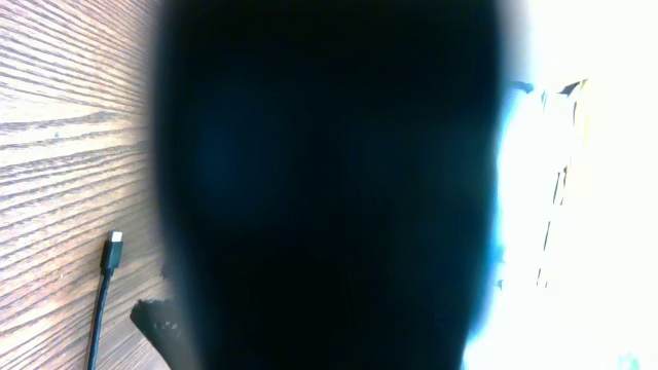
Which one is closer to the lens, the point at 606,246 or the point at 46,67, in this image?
point at 46,67

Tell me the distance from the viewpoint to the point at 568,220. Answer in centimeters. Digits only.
96.1

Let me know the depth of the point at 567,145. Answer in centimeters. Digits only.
94.3

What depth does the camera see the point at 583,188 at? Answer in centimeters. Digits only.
94.9

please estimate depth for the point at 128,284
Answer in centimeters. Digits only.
28.0

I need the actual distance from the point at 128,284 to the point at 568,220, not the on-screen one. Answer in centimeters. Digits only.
109.9

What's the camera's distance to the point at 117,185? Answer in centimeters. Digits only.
25.1

